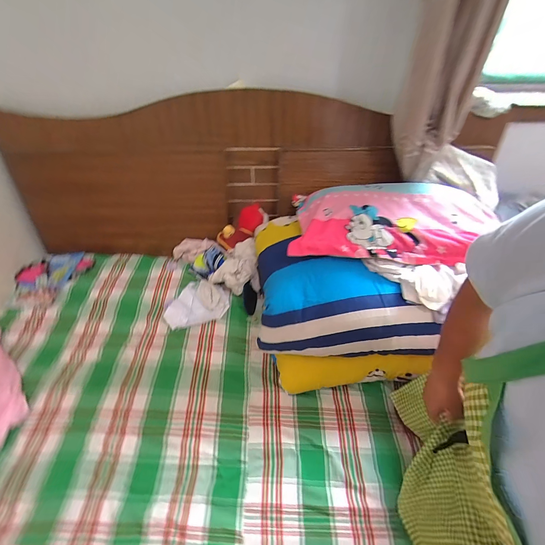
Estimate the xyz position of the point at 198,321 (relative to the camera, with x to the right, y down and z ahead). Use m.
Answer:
(-0.248, 0.164, 0.928)

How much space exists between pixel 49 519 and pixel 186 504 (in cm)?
30.8

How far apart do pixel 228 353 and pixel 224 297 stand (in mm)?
225

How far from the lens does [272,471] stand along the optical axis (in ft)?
2.244

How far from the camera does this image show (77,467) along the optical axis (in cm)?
68.7

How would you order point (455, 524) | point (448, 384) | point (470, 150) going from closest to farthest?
point (448, 384) < point (455, 524) < point (470, 150)

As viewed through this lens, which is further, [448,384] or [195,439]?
[195,439]

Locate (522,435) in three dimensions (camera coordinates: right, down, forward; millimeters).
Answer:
(193, 126, 213)

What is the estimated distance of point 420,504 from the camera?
2.074 feet

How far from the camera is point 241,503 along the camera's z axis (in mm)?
644

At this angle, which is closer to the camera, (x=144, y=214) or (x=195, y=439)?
(x=195, y=439)

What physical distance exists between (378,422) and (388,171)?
827 mm

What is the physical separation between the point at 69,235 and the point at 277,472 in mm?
1110

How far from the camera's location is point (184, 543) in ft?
1.961

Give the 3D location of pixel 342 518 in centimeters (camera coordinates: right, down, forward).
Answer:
(16.2, 56.6, 63.5)

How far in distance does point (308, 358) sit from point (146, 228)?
0.798 m

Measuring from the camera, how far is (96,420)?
2.464ft

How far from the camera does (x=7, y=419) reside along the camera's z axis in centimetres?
73.2

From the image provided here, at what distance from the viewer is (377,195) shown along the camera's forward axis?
82.6cm

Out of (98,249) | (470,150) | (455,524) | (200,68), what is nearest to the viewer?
(455,524)

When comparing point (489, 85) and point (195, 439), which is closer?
point (195, 439)

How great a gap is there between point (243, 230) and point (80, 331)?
66.6 centimetres

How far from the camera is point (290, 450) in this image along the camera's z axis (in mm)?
712
